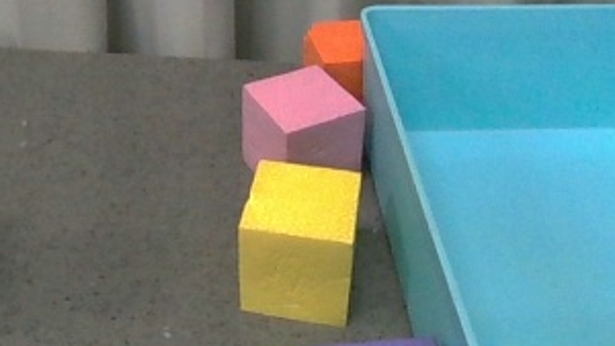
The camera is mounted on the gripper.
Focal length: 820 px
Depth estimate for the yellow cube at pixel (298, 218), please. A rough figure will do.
424 millimeters
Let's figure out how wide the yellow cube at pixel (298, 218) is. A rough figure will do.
60 millimeters
